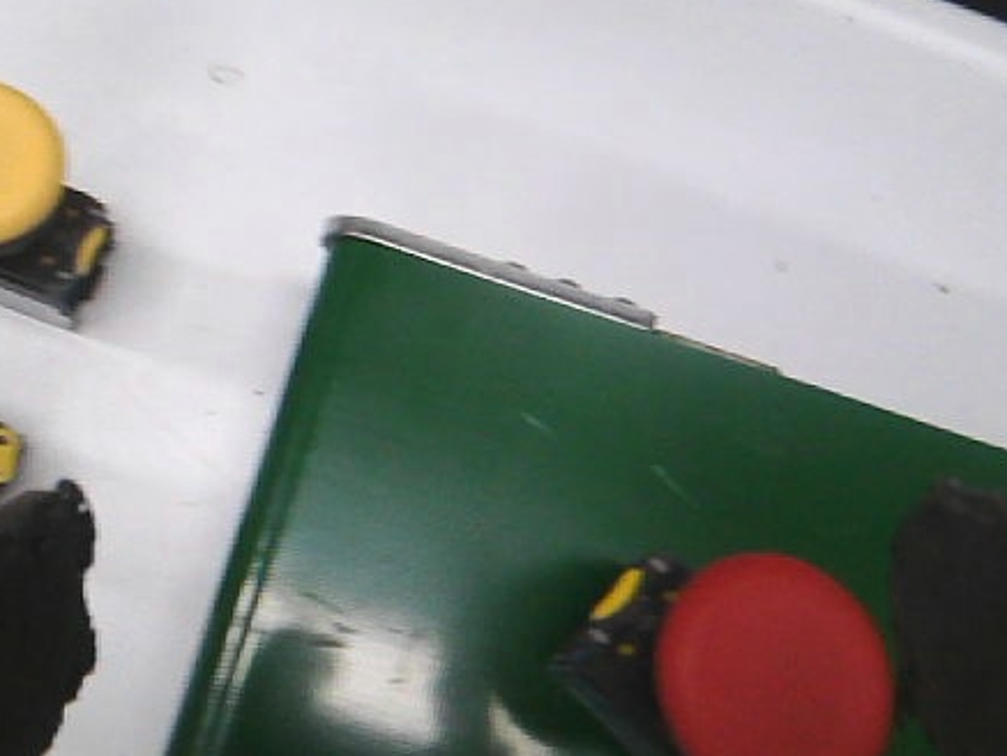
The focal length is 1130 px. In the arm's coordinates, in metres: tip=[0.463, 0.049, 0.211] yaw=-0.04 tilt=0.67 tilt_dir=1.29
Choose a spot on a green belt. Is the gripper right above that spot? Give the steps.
Green belt: at (459, 568)
Where the gripper would land: (361, 640)
Error right in the picture ≈ 0.019 m
Error up in the picture ≈ 0.016 m
Picture right, in the arm's axes = (cos(yaw), sin(yaw)) = (cos(-0.04), sin(-0.04)) = (0.999, -0.040)
Picture up, in the arm's axes = (-sin(yaw), cos(yaw)) = (0.040, 0.999)
Move = error right * picture right + error up * picture up = 0.019 * (0.999, -0.040) + 0.016 * (0.040, 0.999) = (0.020, 0.015) m
New position = tip + move = (0.463, 0.049) + (0.020, 0.015) = (0.483, 0.064) m
Distance to move = sqrt(0.020^2 + 0.015^2) = 0.025 m
Lined up (within 0.02 m)? 0.025 >= 0.02, so no
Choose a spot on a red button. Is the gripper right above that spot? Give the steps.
Red button: at (768, 681)
Where the gripper would land: (361, 640)
Error right in the picture ≈ 0.052 m
Error up in the picture ≈ -0.004 m
Picture right, in the arm's axes = (cos(yaw), sin(yaw)) = (cos(-0.04), sin(-0.04)) = (0.999, -0.040)
Picture up, in the arm's axes = (-sin(yaw), cos(yaw)) = (0.040, 0.999)
Move = error right * picture right + error up * picture up = 0.052 * (0.999, -0.040) + (-0.004) * (0.040, 0.999) = (0.052, -0.006) m
New position = tip + move = (0.463, 0.049) + (0.052, -0.006) = (0.515, 0.043) m
Distance to move = sqrt(0.052^2 + (-0.006)^2) = 0.052 m
Lined up (within 0.02 m)? 0.052 >= 0.02, so no
